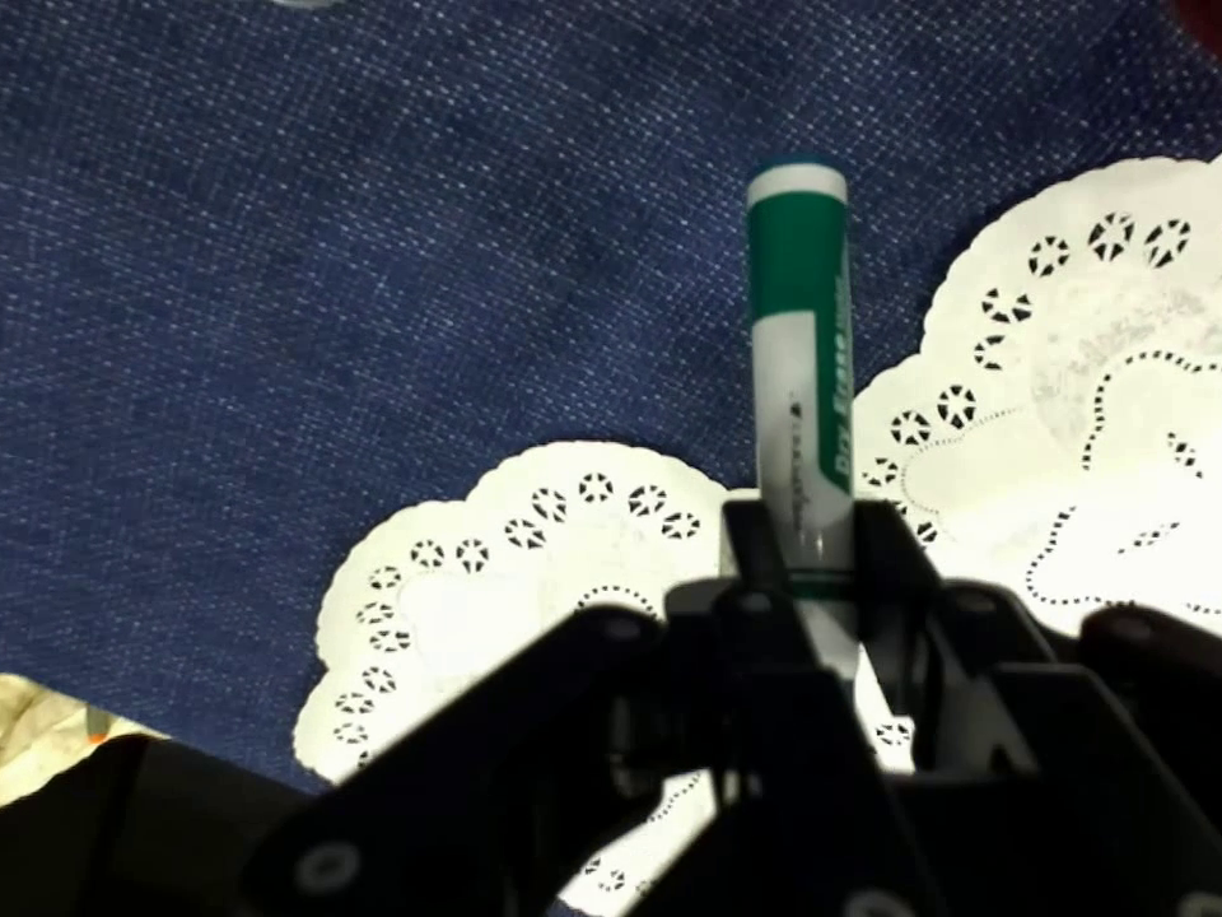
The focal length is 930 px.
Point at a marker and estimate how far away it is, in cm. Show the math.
Position in the image: (797, 189)
Edges: (756, 422), (849, 419)
Size in pixels = sqrt((849 - 756)**2 + (422 - 419)**2) = 93 px
True size ~ 1.7 cm
Depth = focal length * true size / size in pixels = 930 * 1.7 / 93 = 17.0 cm
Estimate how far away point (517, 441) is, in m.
0.292
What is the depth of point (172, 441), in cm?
29.1
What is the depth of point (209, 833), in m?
1.429
